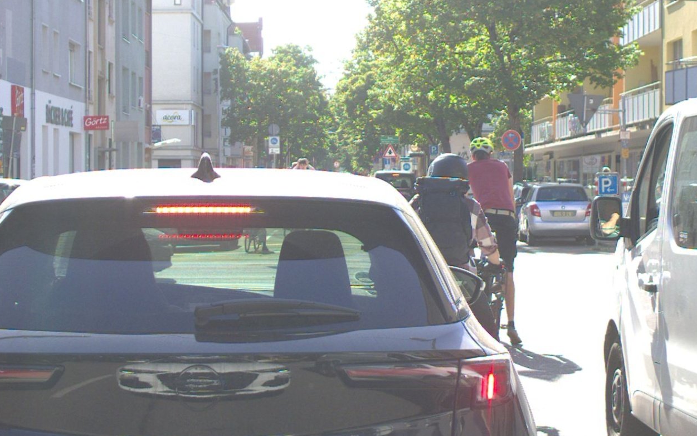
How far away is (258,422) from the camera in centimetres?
449

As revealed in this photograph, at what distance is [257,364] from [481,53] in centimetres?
5610

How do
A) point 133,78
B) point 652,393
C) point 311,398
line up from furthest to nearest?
1. point 133,78
2. point 652,393
3. point 311,398

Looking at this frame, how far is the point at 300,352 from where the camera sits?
15.4ft

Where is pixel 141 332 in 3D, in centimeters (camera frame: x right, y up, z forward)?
(-51, -28, 469)

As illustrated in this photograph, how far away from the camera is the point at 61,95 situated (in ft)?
177

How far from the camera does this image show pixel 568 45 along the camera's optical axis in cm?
5357

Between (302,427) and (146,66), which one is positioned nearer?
(302,427)

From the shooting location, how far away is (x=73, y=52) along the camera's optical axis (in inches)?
2246

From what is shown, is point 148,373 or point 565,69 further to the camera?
point 565,69

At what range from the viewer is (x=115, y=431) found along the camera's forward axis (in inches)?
183

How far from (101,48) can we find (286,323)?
193 feet

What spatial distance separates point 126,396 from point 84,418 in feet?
0.39

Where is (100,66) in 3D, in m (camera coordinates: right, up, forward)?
(-8.15, 4.93, 62.58)

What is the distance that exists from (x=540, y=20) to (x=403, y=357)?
4811cm

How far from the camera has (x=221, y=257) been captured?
5018 millimetres

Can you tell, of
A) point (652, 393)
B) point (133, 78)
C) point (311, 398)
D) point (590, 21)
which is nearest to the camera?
point (311, 398)

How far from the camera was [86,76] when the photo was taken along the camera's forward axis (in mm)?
58749

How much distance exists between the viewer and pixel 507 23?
2257 inches

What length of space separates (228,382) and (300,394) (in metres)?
0.18

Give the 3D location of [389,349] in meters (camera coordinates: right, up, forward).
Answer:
(0.10, -0.32, 4.62)

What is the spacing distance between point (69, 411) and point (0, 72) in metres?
36.1

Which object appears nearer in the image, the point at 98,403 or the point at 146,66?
the point at 98,403
